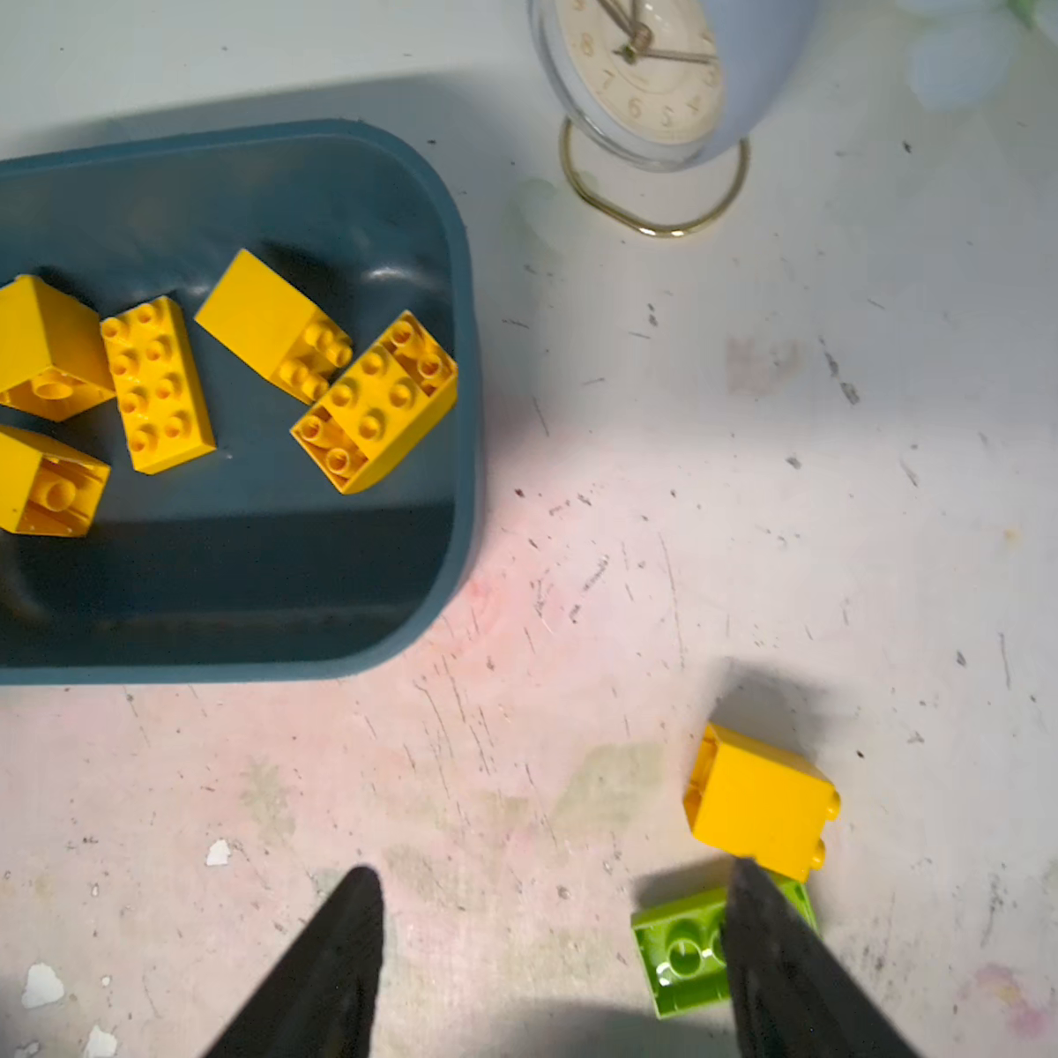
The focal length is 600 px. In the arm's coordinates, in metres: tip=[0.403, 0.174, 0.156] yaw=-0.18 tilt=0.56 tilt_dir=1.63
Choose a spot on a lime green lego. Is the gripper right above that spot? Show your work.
Lime green lego: pixel (679, 931)
Where the gripper would land: (588, 717)
Error right in the picture ≈ 0.032 m
Error up in the picture ≈ -0.069 m
Picture right, in the arm's axes = (cos(yaw), sin(yaw)) = (cos(-0.18), sin(-0.18)) = (0.984, -0.179)
Picture up, in the arm's axes = (-sin(yaw), cos(yaw)) = (0.179, 0.984)
Move = error right * picture right + error up * picture up = 0.032 * (0.984, -0.179) + (-0.069) * (0.179, 0.984) = (0.019, -0.074) m
New position = tip + move = (0.403, 0.174) + (0.019, -0.074) = (0.422, 0.100) m
Length of the move = sqrt(0.019^2 + (-0.074)^2) = 0.076 m
Lined up (within 0.02 m)? 0.076 >= 0.02, so no
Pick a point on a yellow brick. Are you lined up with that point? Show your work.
Yellow brick: pixel (38, 350)
Where the gripper would land: (588, 717)
Error right in the picture ≈ -0.213 m
Error up in the picture ≈ 0.137 m
Picture right, in the arm's axes = (cos(yaw), sin(yaw)) = (cos(-0.18), sin(-0.18)) = (0.984, -0.179)
Picture up, in the arm's axes = (-sin(yaw), cos(yaw)) = (0.179, 0.984)
Move = error right * picture right + error up * picture up = -0.213 * (0.984, -0.179) + 0.137 * (0.179, 0.984) = (-0.185, 0.173) m
New position = tip + move = (0.403, 0.174) + (-0.185, 0.173) = (0.218, 0.347) m
Length of the move = sqrt((-0.185)^2 + 0.173^2) = 0.253 m
Lined up (within 0.02 m)? 0.253 >= 0.02, so no
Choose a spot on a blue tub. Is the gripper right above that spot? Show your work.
Blue tub: pixel (232, 575)
Where the gripper would land: (588, 717)
Error right in the picture ≈ -0.151 m
Error up in the picture ≈ 0.054 m
Picture right, in the arm's axes = (cos(yaw), sin(yaw)) = (cos(-0.18), sin(-0.18)) = (0.984, -0.179)
Picture up, in the arm's axes = (-sin(yaw), cos(yaw)) = (0.179, 0.984)
Move = error right * picture right + error up * picture up = -0.151 * (0.984, -0.179) + 0.054 * (0.179, 0.984) = (-0.139, 0.080) m
New position = tip + move = (0.403, 0.174) + (-0.139, 0.080) = (0.264, 0.254) m
Length of the move = sqrt((-0.139)^2 + 0.080^2) = 0.160 m
Lined up (within 0.02 m)? 0.160 >= 0.02, so no
